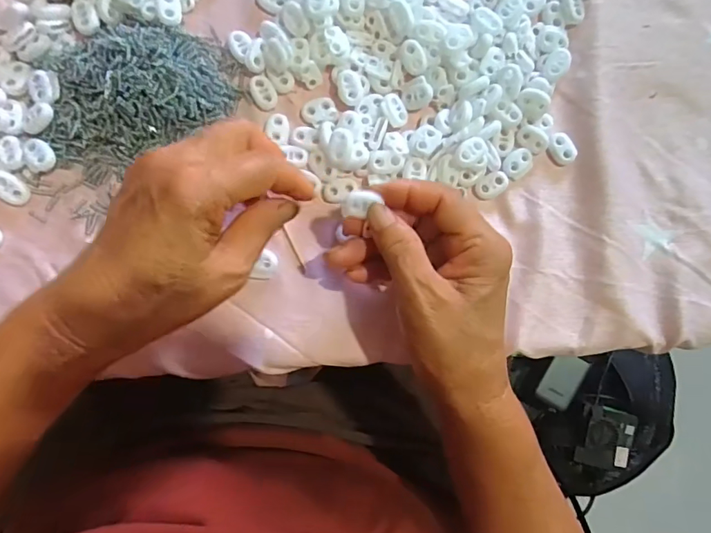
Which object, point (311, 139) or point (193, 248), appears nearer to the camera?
point (193, 248)

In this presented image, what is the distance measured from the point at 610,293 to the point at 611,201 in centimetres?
6.2

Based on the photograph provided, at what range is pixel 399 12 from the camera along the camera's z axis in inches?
12.22

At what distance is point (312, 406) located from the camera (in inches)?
16.61

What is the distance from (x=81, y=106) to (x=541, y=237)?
30.5 cm

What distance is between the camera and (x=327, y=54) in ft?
1.02

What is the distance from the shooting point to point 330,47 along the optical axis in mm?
308

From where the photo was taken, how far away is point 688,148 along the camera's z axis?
317 millimetres

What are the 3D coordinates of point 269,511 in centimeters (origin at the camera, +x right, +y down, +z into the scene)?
(-4.8, 13.9, 27.6)

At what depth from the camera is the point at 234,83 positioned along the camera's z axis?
0.32m

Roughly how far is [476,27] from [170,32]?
0.649 ft

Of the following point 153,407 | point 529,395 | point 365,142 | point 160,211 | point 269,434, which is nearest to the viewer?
point 160,211

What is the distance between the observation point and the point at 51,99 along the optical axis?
1.037 feet

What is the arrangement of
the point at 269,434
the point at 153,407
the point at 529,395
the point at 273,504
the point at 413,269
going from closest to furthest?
the point at 413,269 → the point at 273,504 → the point at 269,434 → the point at 153,407 → the point at 529,395

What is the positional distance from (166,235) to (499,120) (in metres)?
0.22

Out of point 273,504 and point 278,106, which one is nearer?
point 273,504

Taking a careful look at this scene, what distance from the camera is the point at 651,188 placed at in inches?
12.38

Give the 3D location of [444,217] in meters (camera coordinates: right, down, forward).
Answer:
(0.049, -0.027, 0.256)

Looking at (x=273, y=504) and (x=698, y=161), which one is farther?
(x=698, y=161)

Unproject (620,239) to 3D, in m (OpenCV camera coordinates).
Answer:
(0.178, -0.018, 0.307)

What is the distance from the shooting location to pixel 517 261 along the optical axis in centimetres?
31.2

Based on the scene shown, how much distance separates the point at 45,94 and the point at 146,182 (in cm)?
15.0

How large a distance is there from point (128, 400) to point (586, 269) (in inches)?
14.44
